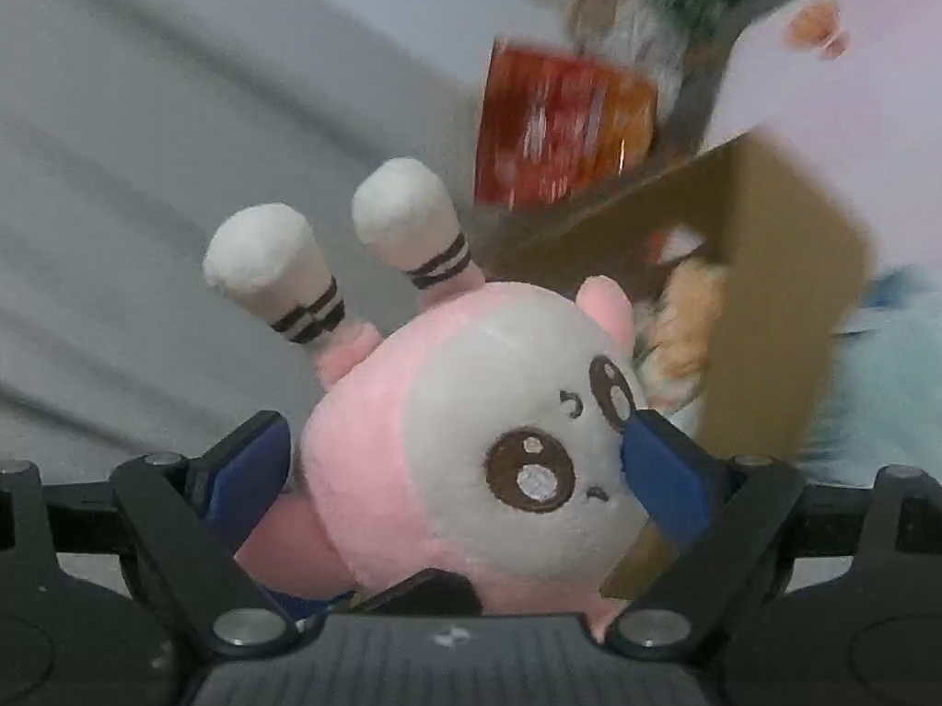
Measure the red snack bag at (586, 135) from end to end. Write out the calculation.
Actual size ~ 41.9 cm
Endpoints: (482, 121), (650, 145)
Size in pixels = sqrt((650 - 482)**2 + (145 - 121)**2) = 170 px
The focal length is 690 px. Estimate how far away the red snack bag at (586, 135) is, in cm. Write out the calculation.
Distance = focal length * actual size / size in pixels = 690 * 41.9 / 170 = 170.1 cm
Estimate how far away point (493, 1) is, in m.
1.935
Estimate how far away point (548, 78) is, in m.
1.607
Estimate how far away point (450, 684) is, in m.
0.050
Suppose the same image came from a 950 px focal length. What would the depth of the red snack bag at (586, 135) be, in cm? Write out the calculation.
Distance = focal length * actual size / size in pixels = 950 * 41.9 / 170 = 234.1 cm
